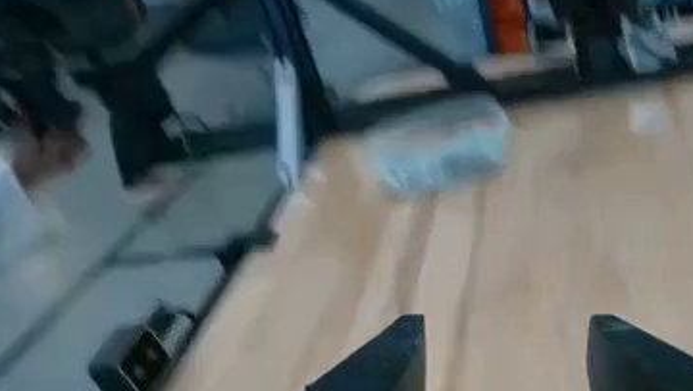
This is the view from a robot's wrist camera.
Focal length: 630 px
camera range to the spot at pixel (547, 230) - 20 inches
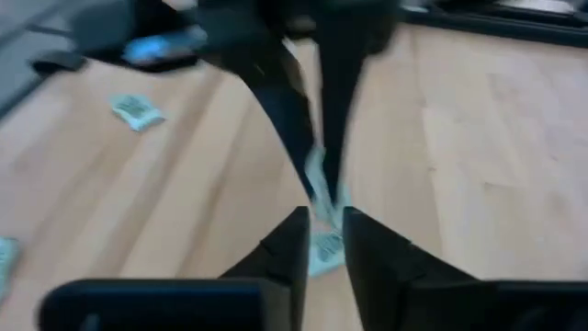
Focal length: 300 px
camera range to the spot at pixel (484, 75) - 15 inches
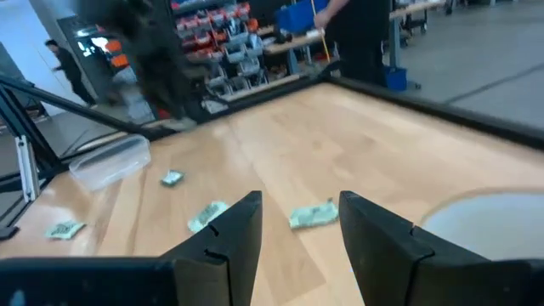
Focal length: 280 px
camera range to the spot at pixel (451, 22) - 180 inches
